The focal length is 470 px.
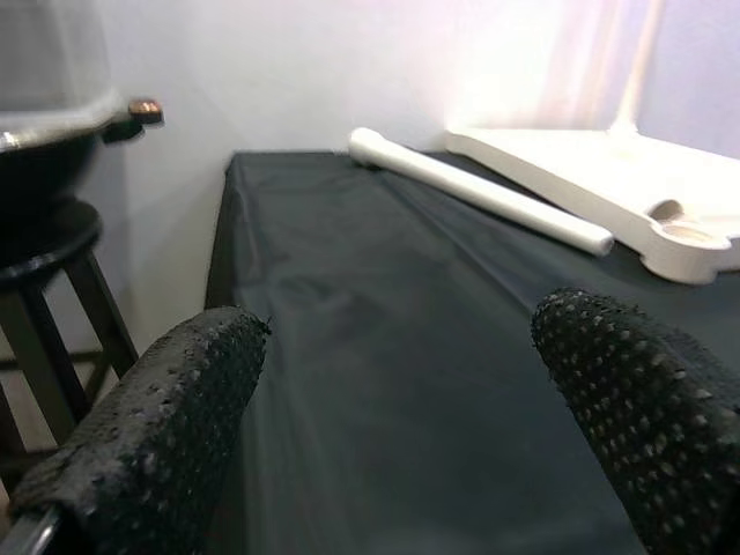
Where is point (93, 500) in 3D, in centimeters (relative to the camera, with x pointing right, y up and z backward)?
(-3.1, -2.5, -5.2)

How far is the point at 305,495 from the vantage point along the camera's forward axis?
0.18 m

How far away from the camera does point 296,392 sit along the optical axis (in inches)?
9.05

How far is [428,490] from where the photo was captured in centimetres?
18.5

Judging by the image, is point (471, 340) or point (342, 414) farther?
point (471, 340)

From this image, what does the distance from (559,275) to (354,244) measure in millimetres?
170

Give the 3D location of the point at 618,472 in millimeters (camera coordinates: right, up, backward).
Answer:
(39, -32, -75)

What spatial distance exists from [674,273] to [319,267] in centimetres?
29.7

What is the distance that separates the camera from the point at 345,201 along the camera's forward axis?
50.5 centimetres

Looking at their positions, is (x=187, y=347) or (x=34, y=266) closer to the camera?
(x=187, y=347)

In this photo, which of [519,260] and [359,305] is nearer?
[359,305]

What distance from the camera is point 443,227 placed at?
18.11 inches

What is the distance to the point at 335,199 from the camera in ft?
1.68

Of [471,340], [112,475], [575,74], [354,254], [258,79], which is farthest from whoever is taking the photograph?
[575,74]

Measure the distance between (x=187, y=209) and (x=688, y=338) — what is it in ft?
2.45

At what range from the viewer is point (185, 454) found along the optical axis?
0.213 feet

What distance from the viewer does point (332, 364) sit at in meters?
0.25

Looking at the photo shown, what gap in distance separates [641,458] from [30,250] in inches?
19.89

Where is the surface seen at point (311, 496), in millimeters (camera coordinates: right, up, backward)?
(-24, -84, -180)

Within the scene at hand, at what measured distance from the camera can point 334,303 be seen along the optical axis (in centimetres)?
30.9

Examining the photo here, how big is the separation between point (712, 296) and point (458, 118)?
0.55m

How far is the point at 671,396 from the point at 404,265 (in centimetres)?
30.9

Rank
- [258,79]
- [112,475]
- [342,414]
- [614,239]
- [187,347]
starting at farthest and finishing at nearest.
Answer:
[258,79] → [614,239] → [342,414] → [187,347] → [112,475]
